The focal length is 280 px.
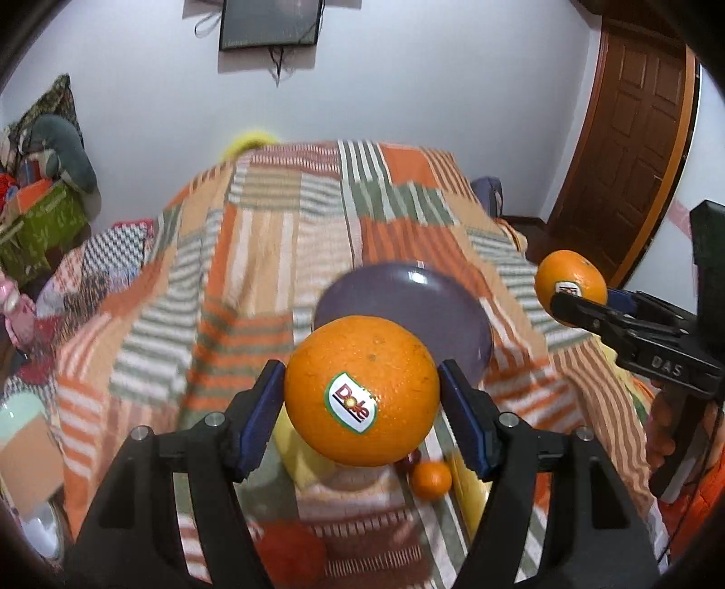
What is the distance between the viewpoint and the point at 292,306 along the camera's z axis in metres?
0.31

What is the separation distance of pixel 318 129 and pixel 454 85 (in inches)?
29.35

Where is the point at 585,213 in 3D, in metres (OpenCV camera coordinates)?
(1.635, -0.585, 1.504)

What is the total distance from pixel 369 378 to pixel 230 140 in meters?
1.30

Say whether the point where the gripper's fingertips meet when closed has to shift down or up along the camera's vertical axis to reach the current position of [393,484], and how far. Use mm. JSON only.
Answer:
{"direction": "down", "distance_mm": 117}

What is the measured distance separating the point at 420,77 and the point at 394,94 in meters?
0.17

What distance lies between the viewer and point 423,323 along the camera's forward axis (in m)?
0.31

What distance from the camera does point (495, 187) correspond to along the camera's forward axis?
132.3cm

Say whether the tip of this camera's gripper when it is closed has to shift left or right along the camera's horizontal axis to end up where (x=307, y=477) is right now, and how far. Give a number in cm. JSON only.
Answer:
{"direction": "left", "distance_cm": 3.9}

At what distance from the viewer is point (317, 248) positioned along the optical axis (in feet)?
1.25

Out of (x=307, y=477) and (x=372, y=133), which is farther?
(x=372, y=133)

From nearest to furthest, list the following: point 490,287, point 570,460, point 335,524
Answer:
1. point 570,460
2. point 335,524
3. point 490,287

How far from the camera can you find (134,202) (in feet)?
3.24

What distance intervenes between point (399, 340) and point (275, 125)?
126.6cm

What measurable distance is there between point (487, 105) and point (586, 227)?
1.15 meters

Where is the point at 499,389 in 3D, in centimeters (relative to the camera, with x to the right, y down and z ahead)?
(14.1, 10.0, 25.1)

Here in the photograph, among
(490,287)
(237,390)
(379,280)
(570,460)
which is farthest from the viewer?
(490,287)

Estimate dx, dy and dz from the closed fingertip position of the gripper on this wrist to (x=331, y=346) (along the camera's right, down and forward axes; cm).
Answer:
(-1.1, -1.5, -3.1)

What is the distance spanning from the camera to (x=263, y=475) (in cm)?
17.6

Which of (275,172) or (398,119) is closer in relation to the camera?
(275,172)

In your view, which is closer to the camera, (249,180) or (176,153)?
(249,180)

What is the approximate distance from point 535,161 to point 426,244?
181.9 cm

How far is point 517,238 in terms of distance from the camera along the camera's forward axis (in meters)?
0.54

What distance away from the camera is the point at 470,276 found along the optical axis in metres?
0.37

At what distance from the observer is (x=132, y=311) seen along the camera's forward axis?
25.9 cm

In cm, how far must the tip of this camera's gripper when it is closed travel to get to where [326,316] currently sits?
16.0

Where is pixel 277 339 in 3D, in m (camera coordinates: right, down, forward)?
(-0.088, 0.049, 0.276)
